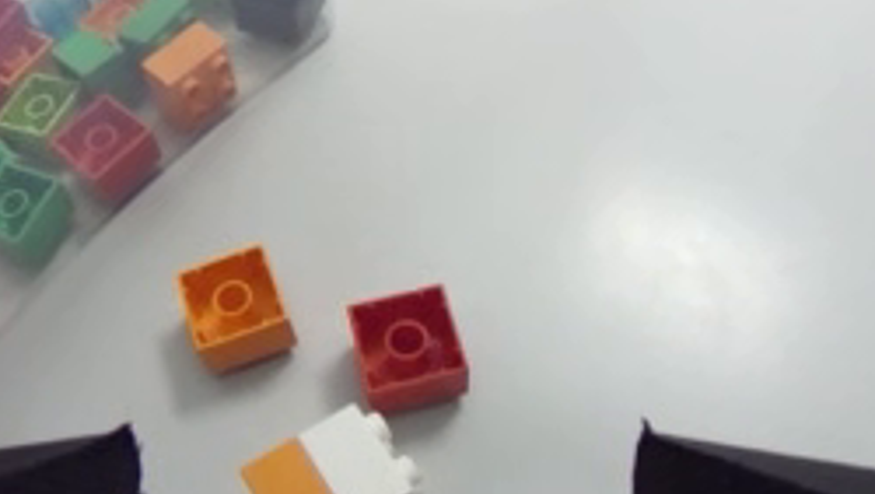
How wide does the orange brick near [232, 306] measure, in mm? 34 mm
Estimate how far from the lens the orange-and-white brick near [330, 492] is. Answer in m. 0.209 m
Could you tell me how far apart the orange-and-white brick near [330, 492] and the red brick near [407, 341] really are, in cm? 6.0 cm
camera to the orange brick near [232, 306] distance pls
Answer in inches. 10.5 in
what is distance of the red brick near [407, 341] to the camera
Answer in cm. 25.0 cm
